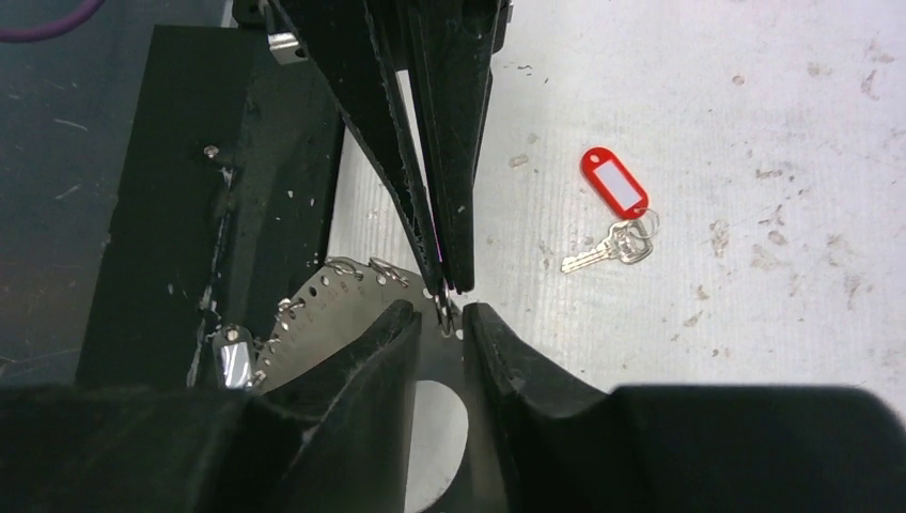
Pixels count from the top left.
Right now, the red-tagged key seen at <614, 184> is 169 millimetres from the gripper tips.
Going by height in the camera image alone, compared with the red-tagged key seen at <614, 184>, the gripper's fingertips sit lower.
